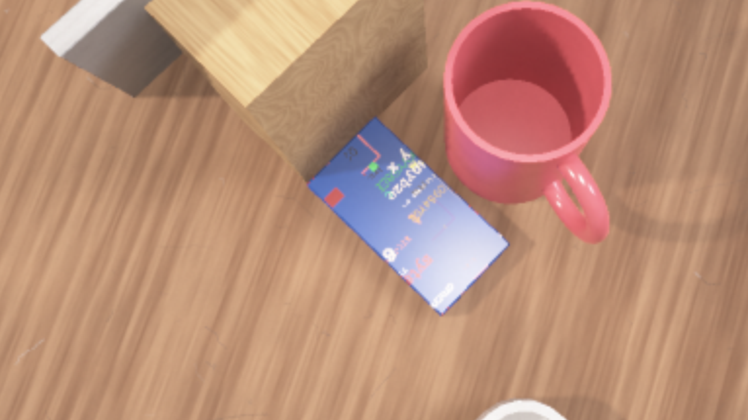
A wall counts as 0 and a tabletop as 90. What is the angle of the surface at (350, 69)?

About 0 deg.

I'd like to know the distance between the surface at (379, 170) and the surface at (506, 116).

About 73 mm.

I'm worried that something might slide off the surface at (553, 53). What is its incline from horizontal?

About 90 deg.

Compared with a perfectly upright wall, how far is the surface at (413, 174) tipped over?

About 90 deg.

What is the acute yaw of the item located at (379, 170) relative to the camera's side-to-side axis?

About 45 deg.

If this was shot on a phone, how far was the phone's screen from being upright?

About 79 deg.

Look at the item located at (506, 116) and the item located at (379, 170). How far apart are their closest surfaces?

About 8 mm.

